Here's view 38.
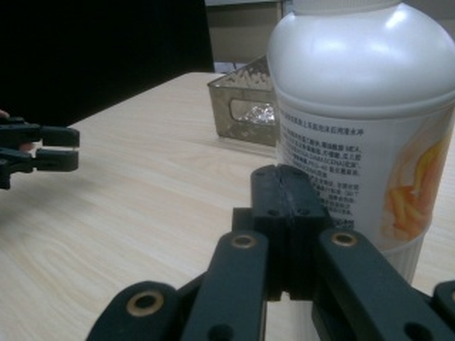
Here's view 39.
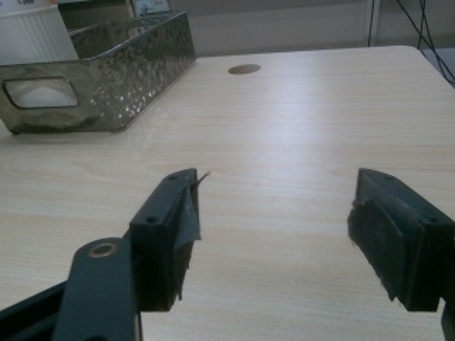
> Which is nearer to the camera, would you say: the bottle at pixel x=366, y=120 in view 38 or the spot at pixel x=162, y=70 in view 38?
the bottle at pixel x=366, y=120 in view 38
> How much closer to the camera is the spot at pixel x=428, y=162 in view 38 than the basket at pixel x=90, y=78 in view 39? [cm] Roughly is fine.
21 cm
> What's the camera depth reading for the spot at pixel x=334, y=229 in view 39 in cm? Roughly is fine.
about 19 cm
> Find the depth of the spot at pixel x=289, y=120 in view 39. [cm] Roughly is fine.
about 32 cm
